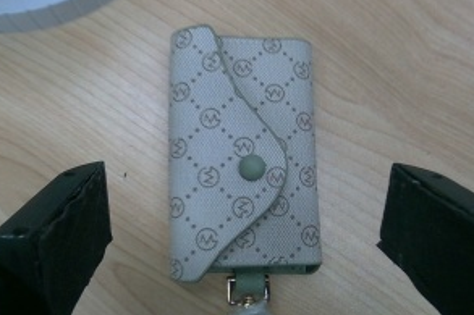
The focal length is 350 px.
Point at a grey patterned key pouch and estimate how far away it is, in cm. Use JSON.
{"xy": [245, 222], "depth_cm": 13.6}
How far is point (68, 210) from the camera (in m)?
0.075
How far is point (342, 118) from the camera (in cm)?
17.2
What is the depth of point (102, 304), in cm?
15.5
